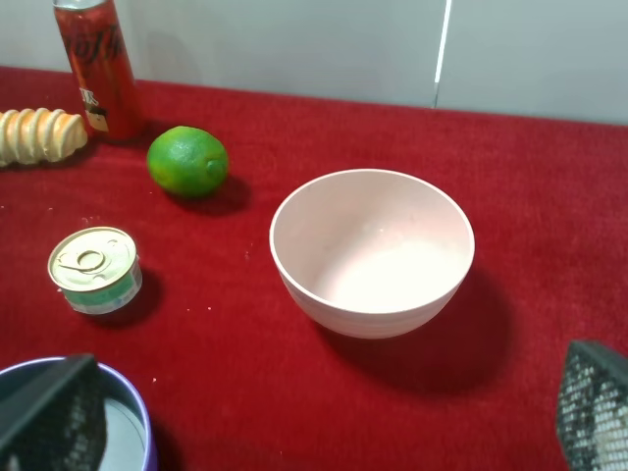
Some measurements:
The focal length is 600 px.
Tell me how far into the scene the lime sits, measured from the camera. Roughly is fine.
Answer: Approximately 0.53m
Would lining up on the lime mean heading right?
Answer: No
